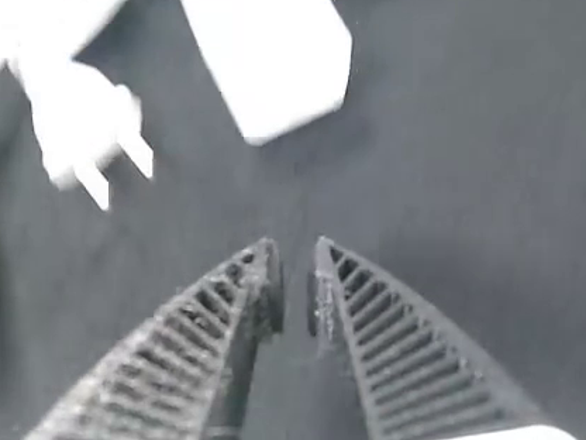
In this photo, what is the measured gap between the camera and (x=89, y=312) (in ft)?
0.52

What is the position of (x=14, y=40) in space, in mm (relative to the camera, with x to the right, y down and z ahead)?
(-67, -43, 155)

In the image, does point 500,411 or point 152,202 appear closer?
point 500,411

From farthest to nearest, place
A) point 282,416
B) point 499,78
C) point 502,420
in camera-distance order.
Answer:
1. point 499,78
2. point 282,416
3. point 502,420

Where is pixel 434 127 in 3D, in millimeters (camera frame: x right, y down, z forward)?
(39, -25, 171)

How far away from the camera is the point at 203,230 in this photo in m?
0.16

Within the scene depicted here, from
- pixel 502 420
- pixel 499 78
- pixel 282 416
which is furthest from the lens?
pixel 499 78

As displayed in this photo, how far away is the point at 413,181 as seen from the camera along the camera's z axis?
168 mm

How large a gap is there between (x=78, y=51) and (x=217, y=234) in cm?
6.3

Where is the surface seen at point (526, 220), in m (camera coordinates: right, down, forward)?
(0.061, 0.000, 0.166)

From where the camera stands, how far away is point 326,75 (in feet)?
0.52

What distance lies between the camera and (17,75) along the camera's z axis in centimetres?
16.7

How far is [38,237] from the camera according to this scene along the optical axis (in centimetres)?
16.2

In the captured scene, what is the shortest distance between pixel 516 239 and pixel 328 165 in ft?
0.17

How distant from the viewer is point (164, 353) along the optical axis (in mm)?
97

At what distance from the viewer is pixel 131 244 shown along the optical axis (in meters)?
0.16

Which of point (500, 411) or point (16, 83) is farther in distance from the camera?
point (16, 83)

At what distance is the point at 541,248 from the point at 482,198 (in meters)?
0.02

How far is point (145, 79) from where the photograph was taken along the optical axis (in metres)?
0.17

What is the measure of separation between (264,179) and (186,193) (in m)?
0.02

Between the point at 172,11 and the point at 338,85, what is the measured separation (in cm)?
5.3

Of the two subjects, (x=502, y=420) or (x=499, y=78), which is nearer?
(x=502, y=420)
